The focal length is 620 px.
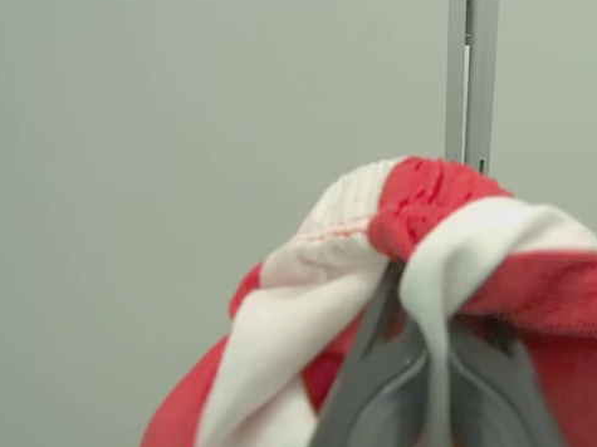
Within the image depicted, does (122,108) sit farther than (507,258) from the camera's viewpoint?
Yes

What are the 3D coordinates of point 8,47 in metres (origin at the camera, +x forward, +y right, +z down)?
(0.690, -0.290, -0.180)

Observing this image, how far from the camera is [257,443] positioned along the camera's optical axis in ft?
0.311

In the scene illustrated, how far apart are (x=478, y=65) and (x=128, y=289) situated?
21.85 inches

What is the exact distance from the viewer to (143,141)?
2.475ft

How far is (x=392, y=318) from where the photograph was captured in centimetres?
8.9

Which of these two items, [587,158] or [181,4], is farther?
[587,158]

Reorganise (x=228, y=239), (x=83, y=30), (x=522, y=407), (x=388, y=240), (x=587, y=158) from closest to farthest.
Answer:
(x=522, y=407) < (x=388, y=240) < (x=83, y=30) < (x=228, y=239) < (x=587, y=158)

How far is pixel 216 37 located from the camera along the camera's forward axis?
2.461ft

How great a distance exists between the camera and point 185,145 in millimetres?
770

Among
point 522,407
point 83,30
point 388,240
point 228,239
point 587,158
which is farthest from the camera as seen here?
point 587,158

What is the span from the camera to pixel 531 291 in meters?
0.080

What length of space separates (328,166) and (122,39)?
280 mm

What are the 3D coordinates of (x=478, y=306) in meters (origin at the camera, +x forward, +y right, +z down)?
(0.082, 0.025, 0.011)

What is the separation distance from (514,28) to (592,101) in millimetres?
194

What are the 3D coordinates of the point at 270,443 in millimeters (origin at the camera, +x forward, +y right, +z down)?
(95, -4, 33)

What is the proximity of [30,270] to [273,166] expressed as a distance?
29.9 cm

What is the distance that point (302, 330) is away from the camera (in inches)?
3.87

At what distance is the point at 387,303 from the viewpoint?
9.0 cm

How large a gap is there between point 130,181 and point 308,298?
0.688m

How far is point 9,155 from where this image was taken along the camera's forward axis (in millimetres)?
716

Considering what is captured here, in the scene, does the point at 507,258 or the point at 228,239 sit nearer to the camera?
the point at 507,258

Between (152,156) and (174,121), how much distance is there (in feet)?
0.157
